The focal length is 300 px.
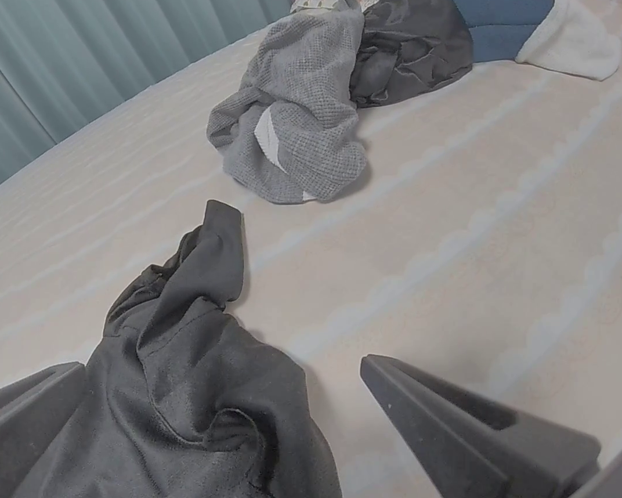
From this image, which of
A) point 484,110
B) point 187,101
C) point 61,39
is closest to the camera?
point 484,110

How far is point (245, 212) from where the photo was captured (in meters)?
0.265

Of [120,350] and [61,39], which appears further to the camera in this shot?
[61,39]

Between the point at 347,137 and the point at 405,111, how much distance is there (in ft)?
0.399

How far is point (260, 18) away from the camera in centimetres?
112.0

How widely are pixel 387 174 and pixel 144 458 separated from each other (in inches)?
10.51

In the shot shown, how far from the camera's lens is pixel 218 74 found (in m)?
0.622

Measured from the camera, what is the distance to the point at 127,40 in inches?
36.30

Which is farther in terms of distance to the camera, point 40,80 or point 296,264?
point 40,80

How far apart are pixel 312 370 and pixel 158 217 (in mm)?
233

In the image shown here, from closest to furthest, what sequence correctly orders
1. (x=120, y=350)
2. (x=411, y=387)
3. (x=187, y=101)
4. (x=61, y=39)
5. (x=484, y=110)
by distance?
(x=411, y=387), (x=120, y=350), (x=484, y=110), (x=187, y=101), (x=61, y=39)

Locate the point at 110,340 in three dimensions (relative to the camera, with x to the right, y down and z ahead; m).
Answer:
(-0.138, 0.070, 0.179)

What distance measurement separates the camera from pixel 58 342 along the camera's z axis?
0.678 feet

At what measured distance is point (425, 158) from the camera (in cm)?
25.6

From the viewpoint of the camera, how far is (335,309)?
188mm

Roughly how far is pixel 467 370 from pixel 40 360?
328 mm

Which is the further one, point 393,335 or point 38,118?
point 38,118

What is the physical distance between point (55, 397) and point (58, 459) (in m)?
0.161

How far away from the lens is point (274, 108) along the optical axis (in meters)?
0.247

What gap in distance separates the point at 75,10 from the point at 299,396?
1506mm

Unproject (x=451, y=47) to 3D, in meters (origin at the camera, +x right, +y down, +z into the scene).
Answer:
(0.172, -0.214, 0.296)

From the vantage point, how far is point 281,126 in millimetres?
236

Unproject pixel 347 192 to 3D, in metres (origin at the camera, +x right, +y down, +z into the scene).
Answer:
(0.031, -0.046, 0.251)
